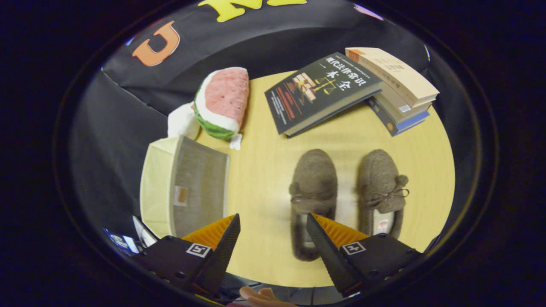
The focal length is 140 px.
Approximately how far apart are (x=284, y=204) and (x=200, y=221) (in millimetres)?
194

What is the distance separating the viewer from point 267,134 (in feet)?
1.181

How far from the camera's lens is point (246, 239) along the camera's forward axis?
271mm

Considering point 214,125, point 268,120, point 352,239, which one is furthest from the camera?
point 268,120

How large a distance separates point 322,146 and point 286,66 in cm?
45.7

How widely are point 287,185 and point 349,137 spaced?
19.0 centimetres

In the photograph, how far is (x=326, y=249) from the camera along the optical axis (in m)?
0.074

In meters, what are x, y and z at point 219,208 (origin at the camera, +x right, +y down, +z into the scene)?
(-0.145, 0.151, 0.299)

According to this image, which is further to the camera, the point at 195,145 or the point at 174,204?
the point at 195,145

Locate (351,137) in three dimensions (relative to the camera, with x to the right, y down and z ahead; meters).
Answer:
(0.172, -0.049, 0.284)

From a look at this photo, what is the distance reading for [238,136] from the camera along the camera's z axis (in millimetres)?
381

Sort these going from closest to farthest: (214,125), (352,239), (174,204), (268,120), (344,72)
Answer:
1. (352,239)
2. (174,204)
3. (344,72)
4. (214,125)
5. (268,120)

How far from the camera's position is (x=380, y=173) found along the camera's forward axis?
7.35 inches

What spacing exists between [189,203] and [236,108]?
0.284 meters

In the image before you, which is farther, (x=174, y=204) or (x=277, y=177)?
(x=277, y=177)

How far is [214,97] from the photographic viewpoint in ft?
0.991

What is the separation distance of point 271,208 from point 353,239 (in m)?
0.233

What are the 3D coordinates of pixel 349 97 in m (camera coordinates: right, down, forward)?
(0.143, -0.132, 0.221)

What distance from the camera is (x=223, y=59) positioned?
1.341 ft

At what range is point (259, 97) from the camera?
1.397 ft

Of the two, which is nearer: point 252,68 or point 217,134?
point 217,134

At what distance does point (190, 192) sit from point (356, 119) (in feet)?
1.386

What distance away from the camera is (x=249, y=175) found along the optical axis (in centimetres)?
33.1
